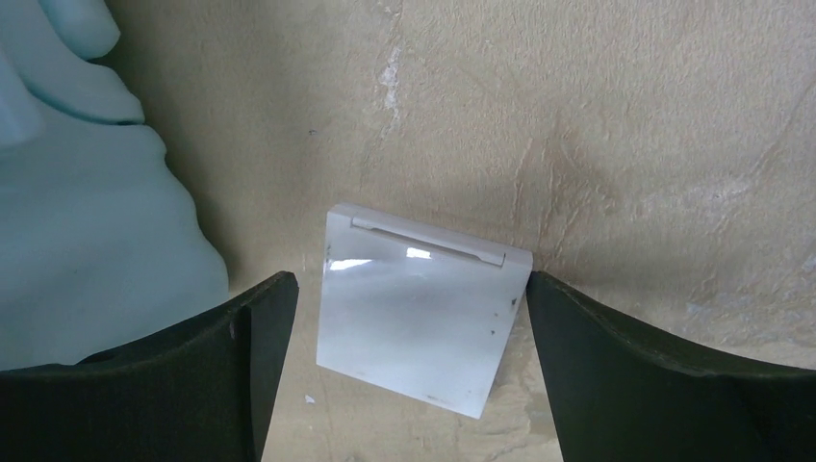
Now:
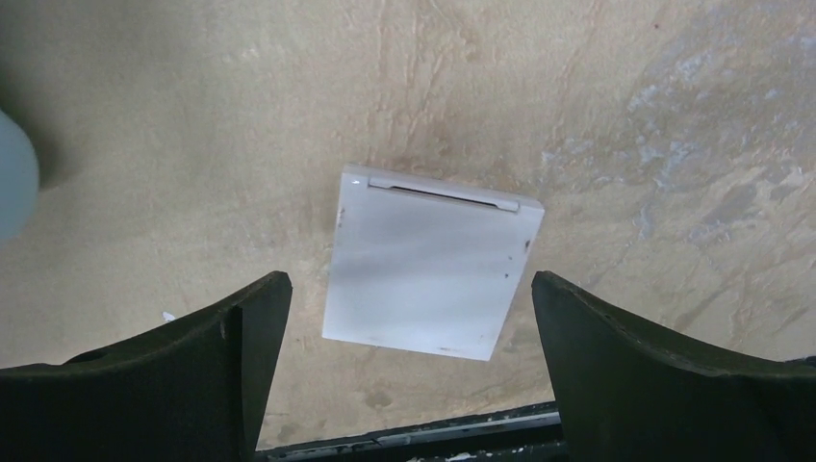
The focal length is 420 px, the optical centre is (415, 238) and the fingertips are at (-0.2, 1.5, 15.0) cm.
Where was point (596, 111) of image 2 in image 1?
[758, 268]
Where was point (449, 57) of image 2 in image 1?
[586, 210]
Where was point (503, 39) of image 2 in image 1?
[647, 196]
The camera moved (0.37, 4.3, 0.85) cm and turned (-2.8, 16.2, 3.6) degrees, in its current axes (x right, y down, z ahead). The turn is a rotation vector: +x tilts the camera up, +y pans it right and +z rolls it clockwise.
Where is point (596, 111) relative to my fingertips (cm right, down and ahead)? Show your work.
Same point in image 1: (758, 268)
Lens distortion: small
Corrected for the turn = (758, 268) rotated by (2.8, -16.2, -3.6) degrees = (594, 229)
Disparity in y = 229 − 111 = 118 px
Pixels from centre = 229 − 238 = -9 px
Depth = (focal length × move down − pixels from centre × move ahead) ÷ disparity = (420 × 4.3 − (-9) × 0.85) ÷ 118 = (1806 − (-7.65)) ÷ 118 = 1813.65 ÷ 118 = 15.4 cm
Right of the camera = (x − centre x) × depth ÷ focal length = (596 − 415) × 15.4 ÷ 420 = 6.6 cm
Down from the camera = (y − centre y) × depth ÷ focal length = (111 − 238) × 15.4 ÷ 420 = -4.7 cm
From the fingertips = (right, down, depth) − fingertips = (6.6, -4.7, 15.4) − (-0.2, 1.5, 15.0) = (6.8, -6.2, 0.4) cm
Between the fingers? no
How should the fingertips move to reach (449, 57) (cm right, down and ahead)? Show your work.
Same point in image 1: (586, 210)
Lens distortion: small
Corrected for the turn = (586, 210) rotated by (2.8, -16.2, -3.6) degrees = (457, 185)
Disparity in y = 185 − 57 = 128 px
Pixels from centre = 185 − 238 = -53 px
Depth = (focal length × move down − pixels from centre × move ahead) ÷ disparity = (420 × 4.3 − (-53) × 0.85) ÷ 128 = (1806 − (-45.05)) ÷ 128 = 1851.05 ÷ 128 = 14.5 cm
Right of the camera = (x − centre x) × depth ÷ focal length = (449 − 415) × 14.5 ÷ 420 = 1.2 cm
Down from the camera = (y − centre y) × depth ÷ focal length = (57 − 238) × 14.5 ÷ 420 = -6.2 cm
From the fingertips = (right, down, depth) − fingertips = (1.2, -6.2, 14.5) − (-0.2, 1.5, 15.0) = (1.4, -7.7, -0.5) cm
Between the fingers? no
